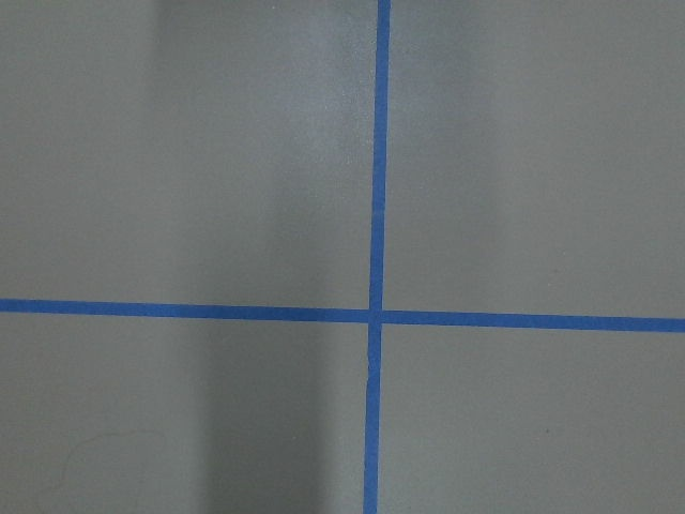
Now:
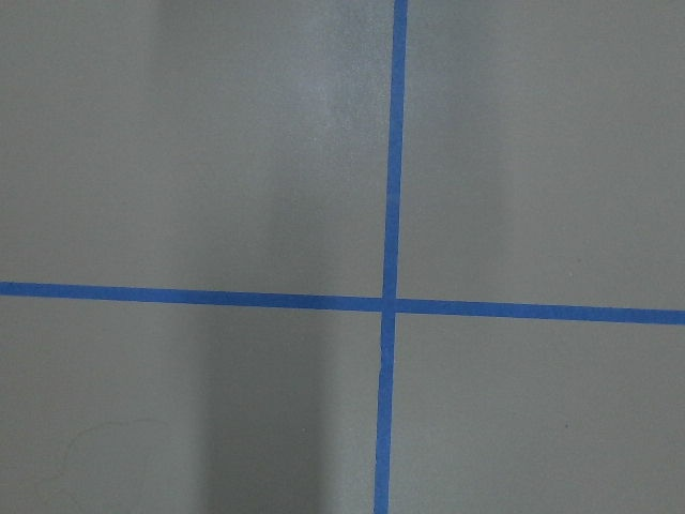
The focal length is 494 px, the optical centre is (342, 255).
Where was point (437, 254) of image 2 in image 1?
[421, 267]
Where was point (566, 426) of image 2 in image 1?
[548, 431]
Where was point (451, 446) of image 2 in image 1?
[437, 452]
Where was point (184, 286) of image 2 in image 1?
[179, 300]
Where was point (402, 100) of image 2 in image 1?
[386, 120]
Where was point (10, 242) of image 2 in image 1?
[12, 260]
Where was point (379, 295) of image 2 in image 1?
[366, 306]
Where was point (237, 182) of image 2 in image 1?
[229, 201]
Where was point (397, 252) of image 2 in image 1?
[383, 265]
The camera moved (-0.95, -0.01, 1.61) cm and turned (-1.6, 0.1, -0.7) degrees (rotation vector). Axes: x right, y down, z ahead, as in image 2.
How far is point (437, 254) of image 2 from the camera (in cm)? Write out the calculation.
In image 1: (421, 267)
Lens distortion: small
With the camera's turn undone = (421, 267) rotated by (1.6, -0.1, 0.7) degrees = (420, 254)
Disparity in x = 420 − 437 = -17 px
Pixels from centre = 420 − 342 = 78 px
Depth = (focal length × move right − pixels from centre × move ahead) ÷ disparity = (494 × (-0.95) − 78 × 1.61) ÷ (-17) = (-469.3 − 125.58) ÷ (-17) = -594.88 ÷ (-17) = 35.0 cm
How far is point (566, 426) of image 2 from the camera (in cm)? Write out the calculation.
In image 1: (548, 431)
Lens distortion: small
With the camera's turn undone = (548, 431) rotated by (1.6, -0.1, 0.7) degrees = (543, 418)
Disparity in x = 543 − 566 = -23 px
Pixels from centre = 543 − 342 = 201 px
Depth = (focal length × move right − pixels from centre × move ahead) ÷ disparity = (494 × (-0.95) − 201 × 1.61) ÷ (-23) = (-469.3 − 323.61) ÷ (-23) = -792.91 ÷ (-23) = 34.5 cm
